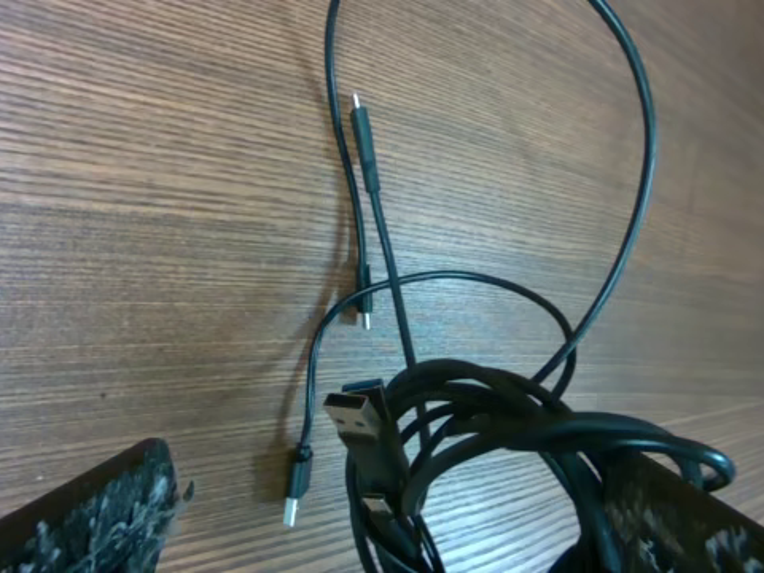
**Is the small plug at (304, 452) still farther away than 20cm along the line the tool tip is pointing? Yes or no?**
No

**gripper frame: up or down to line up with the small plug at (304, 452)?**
Down

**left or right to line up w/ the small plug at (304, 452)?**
left

